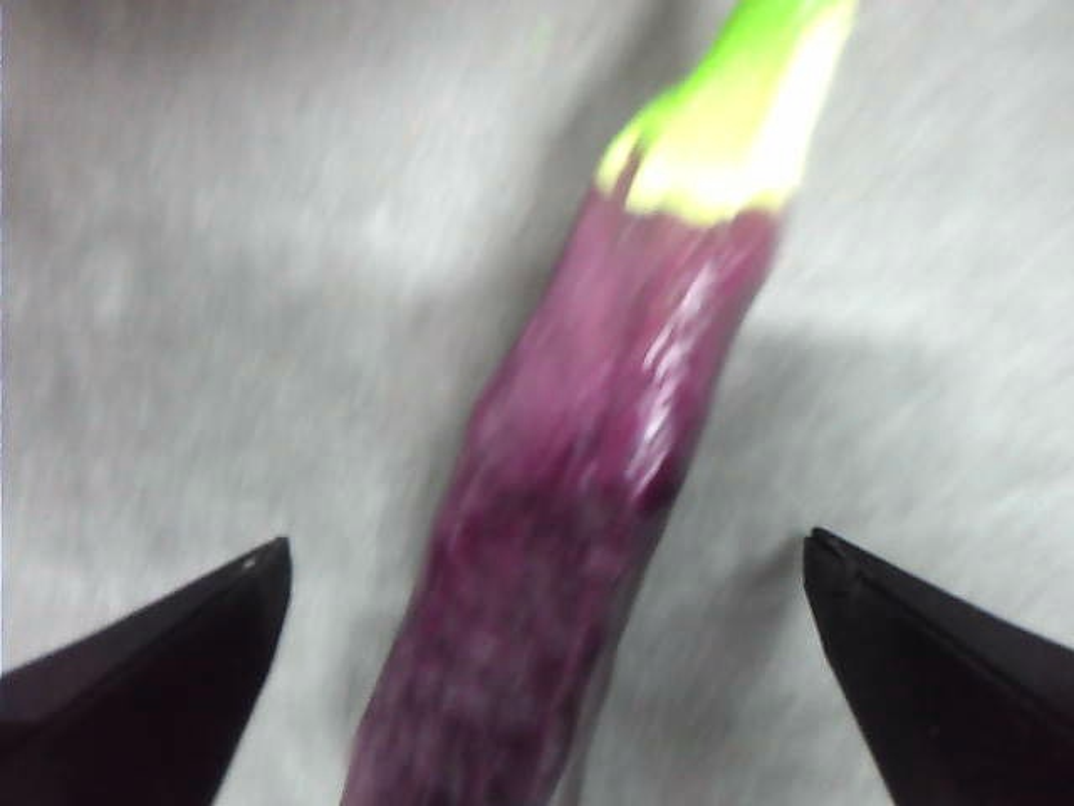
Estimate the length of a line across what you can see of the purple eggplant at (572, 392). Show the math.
Real span ≈ 3.4 cm
Opposite edges: (500, 365), (697, 441)
Apparent span = √((697 − 500)² + (441 − 365)²) = 211 px
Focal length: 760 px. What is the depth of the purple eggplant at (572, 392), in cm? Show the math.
Depth = focal length × real span ÷ apparent span = 760 × 3.4 ÷ 211 = 12.2 cm
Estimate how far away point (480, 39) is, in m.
0.129
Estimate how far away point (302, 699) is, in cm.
18.5
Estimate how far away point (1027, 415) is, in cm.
13.2
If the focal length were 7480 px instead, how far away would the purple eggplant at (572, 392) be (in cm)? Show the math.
Depth = focal length × real span ÷ apparent span = 7480 × 3.4 ÷ 211 = 120.5 cm
